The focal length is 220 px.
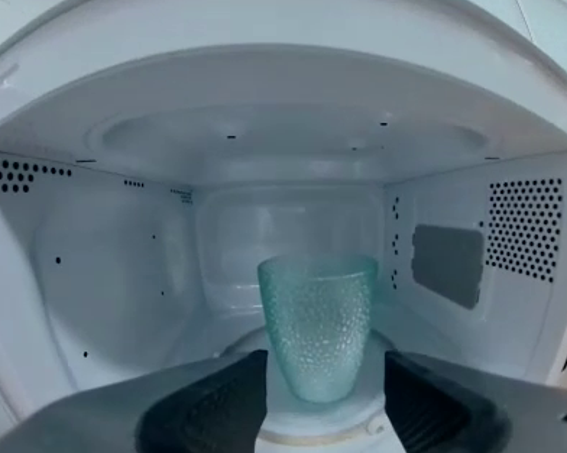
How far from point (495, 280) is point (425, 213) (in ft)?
0.362

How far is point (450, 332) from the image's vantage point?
158 millimetres

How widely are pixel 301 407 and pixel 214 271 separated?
0.232m

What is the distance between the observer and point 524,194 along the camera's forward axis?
90mm

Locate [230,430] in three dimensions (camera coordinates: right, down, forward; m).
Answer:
(-0.022, 0.071, 0.059)

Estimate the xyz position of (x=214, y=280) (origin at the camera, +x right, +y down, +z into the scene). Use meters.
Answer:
(-0.103, 0.077, 0.316)

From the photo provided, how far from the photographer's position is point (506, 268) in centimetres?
10.5

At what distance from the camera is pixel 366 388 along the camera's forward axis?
13.0 centimetres

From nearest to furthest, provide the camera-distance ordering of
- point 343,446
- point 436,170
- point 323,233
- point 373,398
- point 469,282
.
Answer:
point 343,446, point 373,398, point 469,282, point 436,170, point 323,233

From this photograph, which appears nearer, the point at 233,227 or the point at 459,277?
the point at 459,277

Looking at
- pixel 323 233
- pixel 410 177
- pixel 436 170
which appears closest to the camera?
pixel 436 170

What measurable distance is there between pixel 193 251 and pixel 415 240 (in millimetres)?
295

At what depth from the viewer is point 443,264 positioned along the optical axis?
0.177 m

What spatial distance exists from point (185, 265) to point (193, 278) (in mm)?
24

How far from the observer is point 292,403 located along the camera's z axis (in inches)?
5.05

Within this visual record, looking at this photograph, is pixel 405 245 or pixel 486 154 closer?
pixel 486 154

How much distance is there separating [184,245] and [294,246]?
0.491 feet

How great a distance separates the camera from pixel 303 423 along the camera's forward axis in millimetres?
109

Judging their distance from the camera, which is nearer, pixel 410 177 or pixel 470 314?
pixel 470 314

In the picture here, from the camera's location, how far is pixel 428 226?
20.3cm

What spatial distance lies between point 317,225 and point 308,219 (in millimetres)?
15

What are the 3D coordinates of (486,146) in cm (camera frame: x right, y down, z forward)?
(11.4, -5.0, 9.1)

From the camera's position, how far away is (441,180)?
180 millimetres
